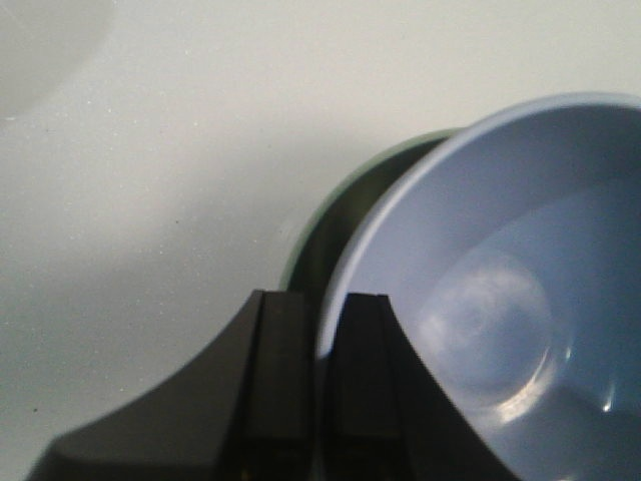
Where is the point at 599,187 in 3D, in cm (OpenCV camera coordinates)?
(8.2, -0.9, 14.6)

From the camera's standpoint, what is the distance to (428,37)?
20.5cm

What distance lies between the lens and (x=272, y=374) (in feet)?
0.280

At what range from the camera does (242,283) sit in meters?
0.192

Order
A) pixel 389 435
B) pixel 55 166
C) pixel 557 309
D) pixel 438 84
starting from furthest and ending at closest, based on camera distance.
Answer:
pixel 438 84, pixel 55 166, pixel 557 309, pixel 389 435

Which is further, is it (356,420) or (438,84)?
(438,84)

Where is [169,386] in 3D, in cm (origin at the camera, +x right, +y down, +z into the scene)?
(-2.4, 2.6, 7.7)

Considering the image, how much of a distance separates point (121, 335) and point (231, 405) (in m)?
0.131

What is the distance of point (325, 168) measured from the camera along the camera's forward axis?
0.646ft

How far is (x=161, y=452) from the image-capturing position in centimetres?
6.0

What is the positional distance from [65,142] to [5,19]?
0.050m

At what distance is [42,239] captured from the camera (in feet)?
0.598

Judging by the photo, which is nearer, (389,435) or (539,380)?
(389,435)

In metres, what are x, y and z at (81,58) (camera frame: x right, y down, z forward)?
(-0.090, -0.060, 0.186)

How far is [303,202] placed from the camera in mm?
196

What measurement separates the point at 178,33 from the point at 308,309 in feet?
0.444

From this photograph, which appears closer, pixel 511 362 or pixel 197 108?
pixel 511 362

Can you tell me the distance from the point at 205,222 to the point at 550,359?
132 millimetres

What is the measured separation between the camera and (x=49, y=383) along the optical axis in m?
0.181

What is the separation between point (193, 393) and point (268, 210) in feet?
0.403

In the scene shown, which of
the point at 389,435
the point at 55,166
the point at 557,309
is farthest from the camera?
the point at 55,166

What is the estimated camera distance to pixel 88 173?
18.5cm
